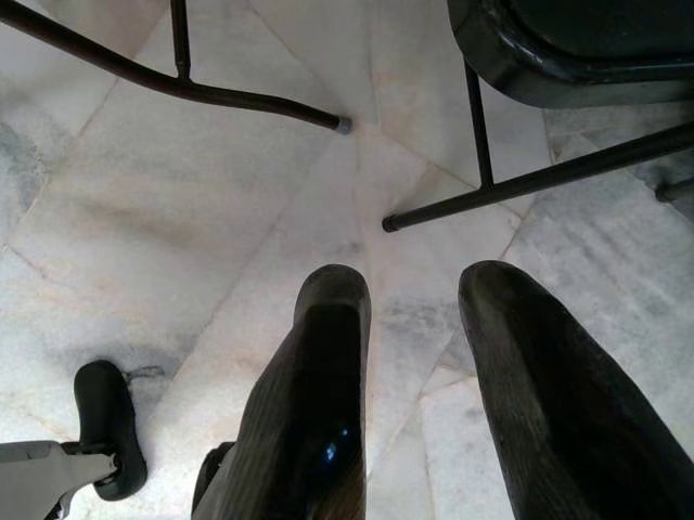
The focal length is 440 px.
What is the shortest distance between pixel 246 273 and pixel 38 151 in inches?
13.60

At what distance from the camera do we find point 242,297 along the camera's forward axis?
0.64 m

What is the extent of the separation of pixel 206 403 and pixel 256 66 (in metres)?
0.50

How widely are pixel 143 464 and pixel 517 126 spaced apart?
28.67 inches

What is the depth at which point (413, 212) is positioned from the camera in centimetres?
63.0

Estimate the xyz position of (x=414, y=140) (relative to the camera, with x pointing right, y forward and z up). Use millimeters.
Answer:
(102, 665, 174)

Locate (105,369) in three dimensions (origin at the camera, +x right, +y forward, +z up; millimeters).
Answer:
(-334, 606, -159)

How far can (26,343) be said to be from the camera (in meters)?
0.61

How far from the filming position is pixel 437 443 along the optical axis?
2.159 ft

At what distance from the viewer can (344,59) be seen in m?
0.67

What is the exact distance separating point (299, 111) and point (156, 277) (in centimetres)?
31.7

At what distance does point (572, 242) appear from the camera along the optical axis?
26.95 inches

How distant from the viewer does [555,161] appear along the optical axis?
2.219 feet

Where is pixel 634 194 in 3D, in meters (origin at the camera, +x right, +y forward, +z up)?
(0.457, 0.696, 0.096)

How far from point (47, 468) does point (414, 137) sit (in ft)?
1.95

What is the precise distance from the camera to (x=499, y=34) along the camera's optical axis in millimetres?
264

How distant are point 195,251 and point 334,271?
57.8 centimetres

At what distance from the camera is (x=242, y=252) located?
0.64m
